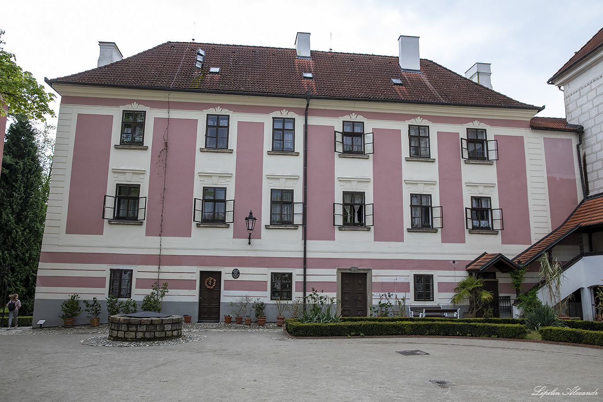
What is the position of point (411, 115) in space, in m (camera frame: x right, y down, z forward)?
(5.04, -3.90, 19.39)

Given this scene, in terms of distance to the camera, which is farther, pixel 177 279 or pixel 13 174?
pixel 13 174

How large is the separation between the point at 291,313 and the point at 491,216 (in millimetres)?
9844

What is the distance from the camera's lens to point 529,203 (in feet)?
62.9

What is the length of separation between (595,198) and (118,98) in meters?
21.2

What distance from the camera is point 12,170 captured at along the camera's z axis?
25250 millimetres

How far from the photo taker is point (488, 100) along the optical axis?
20.0 meters

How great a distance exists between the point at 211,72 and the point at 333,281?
11107 mm

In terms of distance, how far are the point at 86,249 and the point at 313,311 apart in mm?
9327

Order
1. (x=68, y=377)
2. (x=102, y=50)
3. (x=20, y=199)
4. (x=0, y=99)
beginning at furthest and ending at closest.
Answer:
1. (x=20, y=199)
2. (x=102, y=50)
3. (x=0, y=99)
4. (x=68, y=377)

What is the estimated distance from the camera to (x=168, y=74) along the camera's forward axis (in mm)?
19156

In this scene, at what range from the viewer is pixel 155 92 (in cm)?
1816

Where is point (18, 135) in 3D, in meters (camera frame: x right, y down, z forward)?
(-17.23, -3.98, 25.78)

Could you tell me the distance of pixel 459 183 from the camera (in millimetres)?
18969

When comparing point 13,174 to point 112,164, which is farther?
point 13,174

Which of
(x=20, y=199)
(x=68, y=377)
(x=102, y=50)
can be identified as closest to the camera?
(x=68, y=377)

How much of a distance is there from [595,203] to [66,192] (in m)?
22.2

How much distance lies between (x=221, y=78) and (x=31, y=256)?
630 inches

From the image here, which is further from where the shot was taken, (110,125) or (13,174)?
(13,174)

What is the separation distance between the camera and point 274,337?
1330 cm

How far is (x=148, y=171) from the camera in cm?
1759

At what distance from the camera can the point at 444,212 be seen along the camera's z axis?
61.2 ft

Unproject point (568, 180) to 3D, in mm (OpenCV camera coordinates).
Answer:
(12379, -961, 19625)
